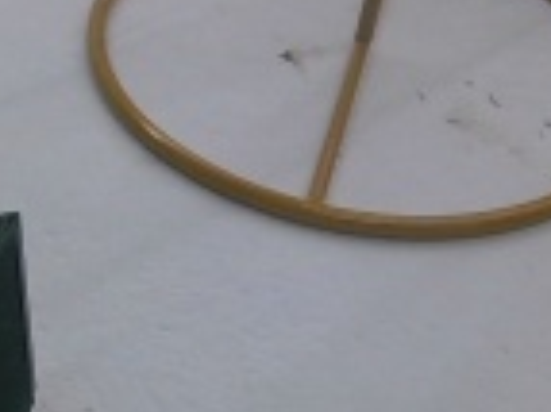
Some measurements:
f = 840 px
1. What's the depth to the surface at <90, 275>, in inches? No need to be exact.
7 in
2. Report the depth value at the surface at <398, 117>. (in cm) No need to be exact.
24 cm
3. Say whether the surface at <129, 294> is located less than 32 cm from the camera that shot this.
Yes
